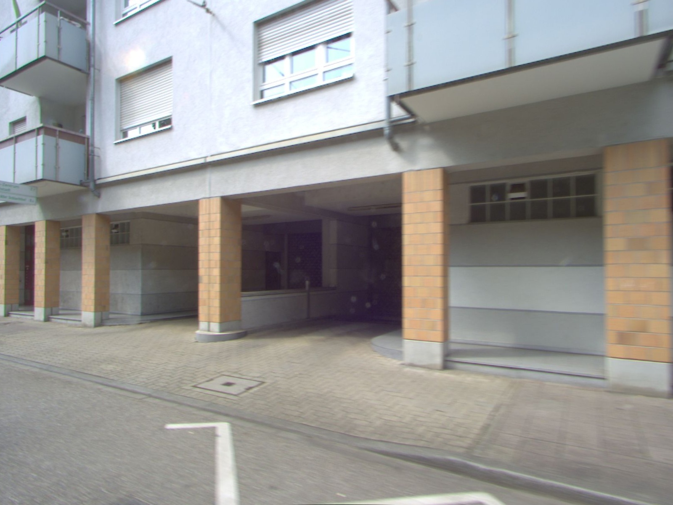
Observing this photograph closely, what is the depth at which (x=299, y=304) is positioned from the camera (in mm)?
10529

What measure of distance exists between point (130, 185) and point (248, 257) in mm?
5936

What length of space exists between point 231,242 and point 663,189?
7.02 meters

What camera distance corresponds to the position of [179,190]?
352 inches

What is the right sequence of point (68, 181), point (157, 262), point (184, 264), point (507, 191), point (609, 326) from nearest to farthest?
point (609, 326), point (507, 191), point (68, 181), point (157, 262), point (184, 264)

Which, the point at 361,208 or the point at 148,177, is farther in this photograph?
the point at 361,208

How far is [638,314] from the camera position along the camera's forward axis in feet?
15.4

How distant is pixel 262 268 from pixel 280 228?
5.45 feet

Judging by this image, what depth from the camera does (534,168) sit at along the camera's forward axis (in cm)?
651

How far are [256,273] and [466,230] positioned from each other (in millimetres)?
10220

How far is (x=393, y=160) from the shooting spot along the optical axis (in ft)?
20.8

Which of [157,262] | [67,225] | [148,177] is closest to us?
[148,177]

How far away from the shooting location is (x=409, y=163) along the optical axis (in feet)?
20.3

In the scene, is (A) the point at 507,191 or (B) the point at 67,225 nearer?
(A) the point at 507,191

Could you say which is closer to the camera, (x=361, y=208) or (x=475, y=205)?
(x=475, y=205)

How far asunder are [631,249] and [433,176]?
258 cm

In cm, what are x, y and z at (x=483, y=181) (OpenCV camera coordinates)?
(246, -114, 692)

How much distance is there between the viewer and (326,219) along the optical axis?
12336 millimetres

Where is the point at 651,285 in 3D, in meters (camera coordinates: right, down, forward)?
(3.57, 0.36, 4.65)

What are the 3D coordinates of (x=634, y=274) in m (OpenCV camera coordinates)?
(3.43, 0.24, 4.72)

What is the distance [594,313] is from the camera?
19.7 feet

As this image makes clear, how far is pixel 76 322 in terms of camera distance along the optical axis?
11.2 meters

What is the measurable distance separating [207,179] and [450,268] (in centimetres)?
518
